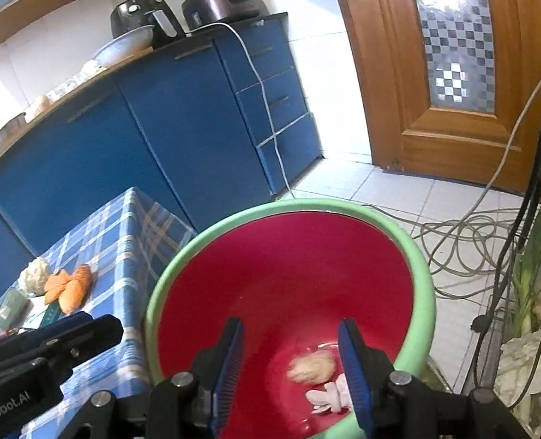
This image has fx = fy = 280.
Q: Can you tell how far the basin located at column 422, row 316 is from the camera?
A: About 14.0 cm.
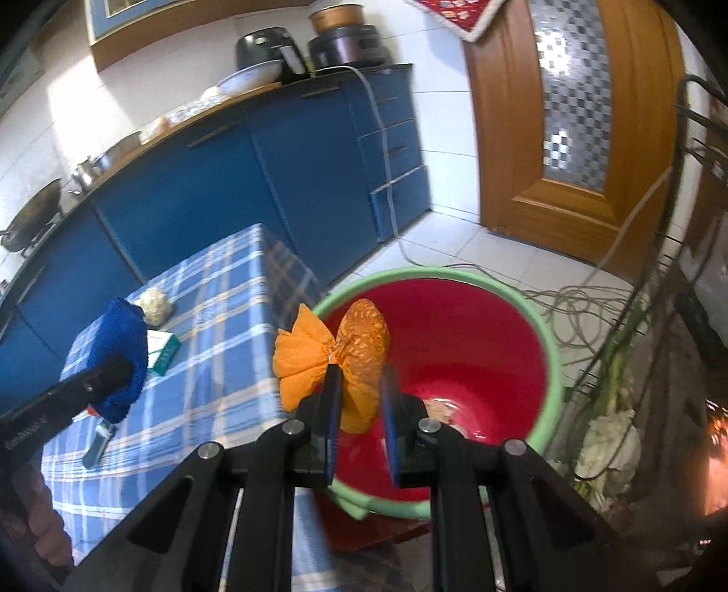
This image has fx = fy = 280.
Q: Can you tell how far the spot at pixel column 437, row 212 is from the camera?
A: About 138.0 cm.
